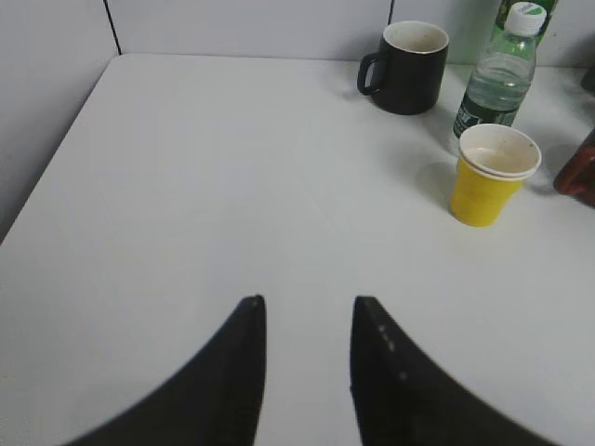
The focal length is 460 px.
the way the cup located at x=410, y=59 has to move sideways to be horizontally centred in the shot: left.
The cup located at x=410, y=59, as compared with the bottle located at x=500, y=79, is found further to the left in the image.
